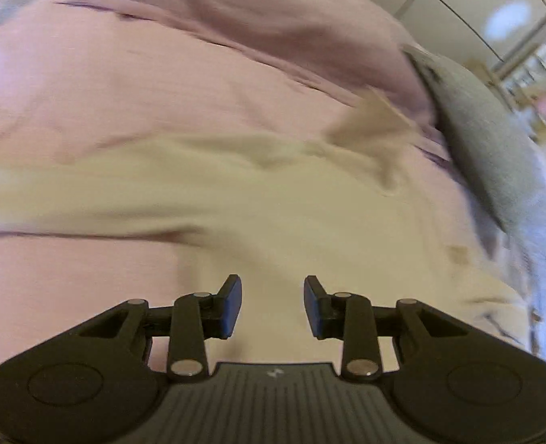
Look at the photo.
Which has the larger distance to the camera, the pink bedcover at (79, 85) or the spot at pixel (107, 188)? pink bedcover at (79, 85)
What's the spatial distance between the pink bedcover at (79, 85) and the spot at pixel (442, 229)? Report lengths in mm. Leave out the unit. 569
In this picture, how far from the camera is the spot at pixel (202, 8)? Report lengths in mm. Leave out the unit. 369
Compare the depth of the spot at pixel (442, 229) and the spot at pixel (78, 178). Which is farther? spot at pixel (442, 229)
Where along the depth axis is the spot at pixel (511, 51), counting from the camera? Report lengths in mm. Leave out the unit. 1327
Give me the depth of the spot at pixel (405, 152). Report lengths in mm. Leave out the unit. 489
